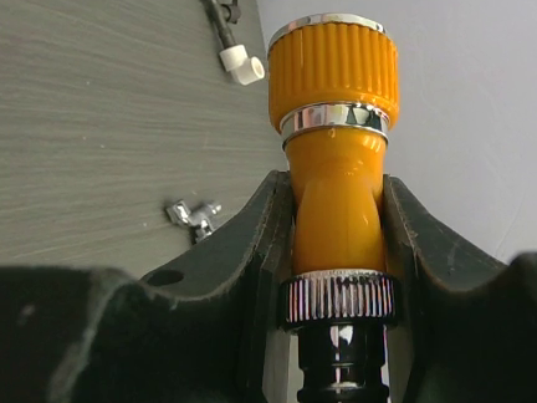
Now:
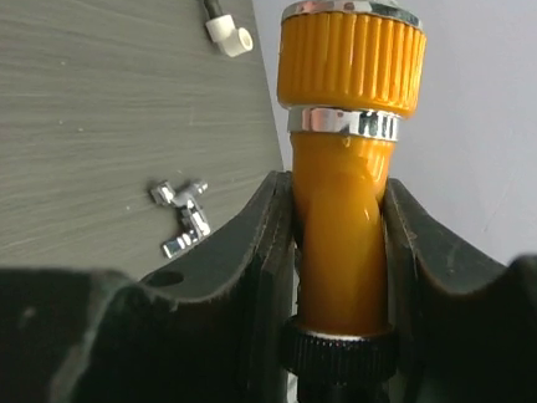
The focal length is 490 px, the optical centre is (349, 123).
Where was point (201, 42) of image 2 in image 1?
[216, 71]
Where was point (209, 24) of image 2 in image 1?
[223, 53]
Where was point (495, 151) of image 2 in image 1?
[502, 175]
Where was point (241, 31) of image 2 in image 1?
[254, 60]
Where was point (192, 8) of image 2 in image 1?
[207, 38]
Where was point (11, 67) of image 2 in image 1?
[41, 84]
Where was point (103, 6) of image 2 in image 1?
[125, 33]
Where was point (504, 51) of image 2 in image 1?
[507, 78]
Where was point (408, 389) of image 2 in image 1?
on the gripper
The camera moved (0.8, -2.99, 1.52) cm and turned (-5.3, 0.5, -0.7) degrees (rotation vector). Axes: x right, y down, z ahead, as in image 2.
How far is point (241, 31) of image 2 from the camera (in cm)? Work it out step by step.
Match in image 1: (254, 60)
Lens distortion: small
Without the rotation = (254, 60) rotated by (5.3, -0.5, 0.7) degrees = (249, 12)
Disparity in y = 12 − 31 = -19 px
Pixels from centre = 12 − 123 = -111 px
Depth = (focal length × move down − pixels from centre × move ahead) / disparity = (490 × (-2.99) − (-111) × 1.52) / (-19) = (-1465.1 − (-168.72)) / (-19) = -1296.38 / (-19) = 68.2 cm
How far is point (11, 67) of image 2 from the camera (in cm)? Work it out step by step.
Match in image 1: (41, 84)
Lens distortion: small
Without the rotation = (41, 84) rotated by (5.3, -0.5, 0.7) degrees = (32, 34)
Disparity in y = 34 − 67 = -33 px
Pixels from centre = 34 − 123 = -89 px
Depth = (focal length × move down − pixels from centre × move ahead) / disparity = (490 × (-2.99) − (-89) × 1.52) / (-33) = (-1465.1 − (-135.28)) / (-33) = -1329.82 / (-33) = 40.3 cm
